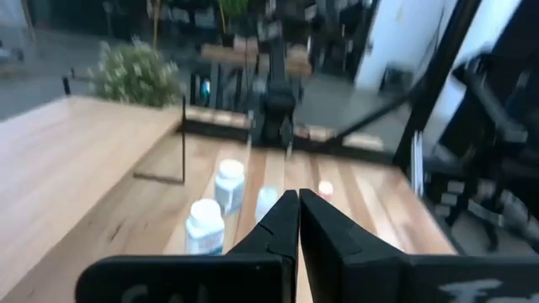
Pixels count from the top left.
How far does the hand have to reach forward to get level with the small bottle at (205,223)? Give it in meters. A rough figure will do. 0.21 m
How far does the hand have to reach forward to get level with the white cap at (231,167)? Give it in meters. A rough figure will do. 0.34 m
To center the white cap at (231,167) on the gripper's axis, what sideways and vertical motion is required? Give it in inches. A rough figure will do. 3 in to the left and 5 in down
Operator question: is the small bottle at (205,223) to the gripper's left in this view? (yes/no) Yes
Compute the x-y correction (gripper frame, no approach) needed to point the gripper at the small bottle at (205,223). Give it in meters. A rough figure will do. 0.10 m to the left and 0.15 m down
